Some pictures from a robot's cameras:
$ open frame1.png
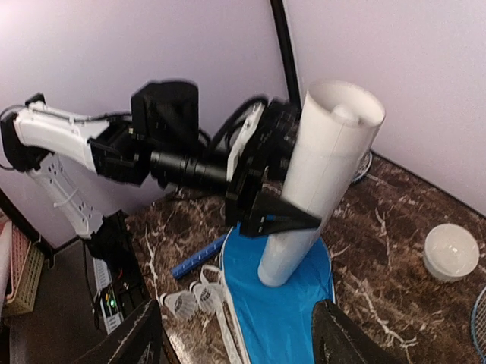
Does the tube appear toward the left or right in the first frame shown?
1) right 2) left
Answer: 1)
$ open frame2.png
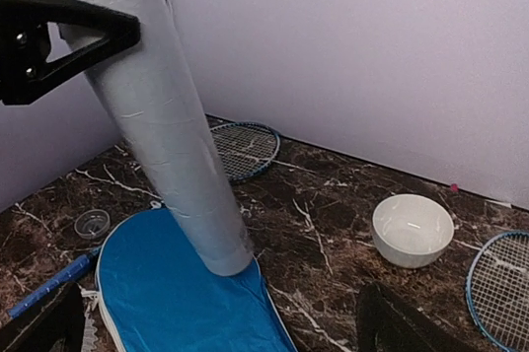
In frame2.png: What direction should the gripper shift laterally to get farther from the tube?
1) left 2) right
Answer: 2)
